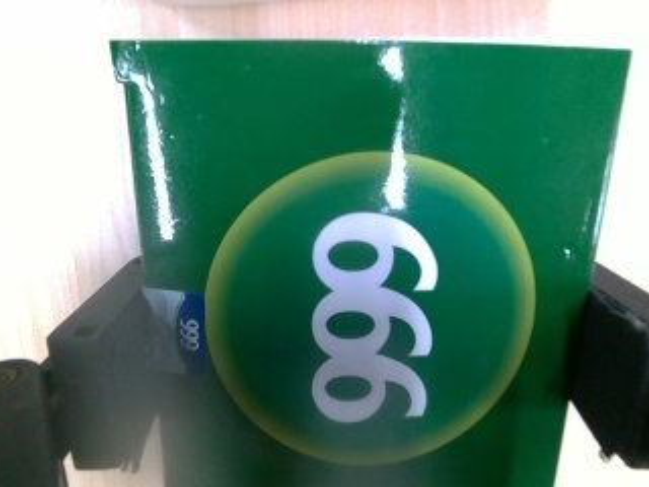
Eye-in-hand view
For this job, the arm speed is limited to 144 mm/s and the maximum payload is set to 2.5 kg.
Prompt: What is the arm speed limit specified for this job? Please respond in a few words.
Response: 144 mm/s

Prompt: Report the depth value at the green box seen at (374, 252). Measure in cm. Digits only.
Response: 7.3

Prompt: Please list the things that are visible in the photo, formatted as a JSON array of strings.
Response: ["green box with a circular emblem", "black gripper jaws", "light wood-grain surface"]

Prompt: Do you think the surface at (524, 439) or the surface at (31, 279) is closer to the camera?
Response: surface at (524, 439)

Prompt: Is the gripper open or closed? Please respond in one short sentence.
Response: The gripper is open, with its jaws wide apart on either side of the box.

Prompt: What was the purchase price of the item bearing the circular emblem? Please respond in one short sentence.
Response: The purchase price cannot be determined from the photo.

